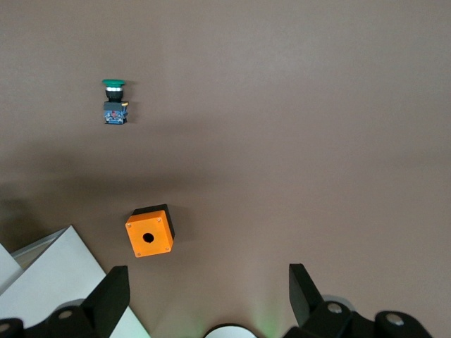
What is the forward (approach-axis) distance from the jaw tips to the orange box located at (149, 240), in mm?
364 mm
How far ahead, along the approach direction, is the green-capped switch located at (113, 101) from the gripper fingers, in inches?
13.7 in
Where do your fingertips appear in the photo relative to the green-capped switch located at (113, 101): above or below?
below
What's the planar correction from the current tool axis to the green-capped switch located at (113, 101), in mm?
191 mm left, 146 mm up
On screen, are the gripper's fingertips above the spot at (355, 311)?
yes
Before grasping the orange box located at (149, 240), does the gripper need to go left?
yes
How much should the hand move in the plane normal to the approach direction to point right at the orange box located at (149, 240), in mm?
139 mm left, 122 mm down
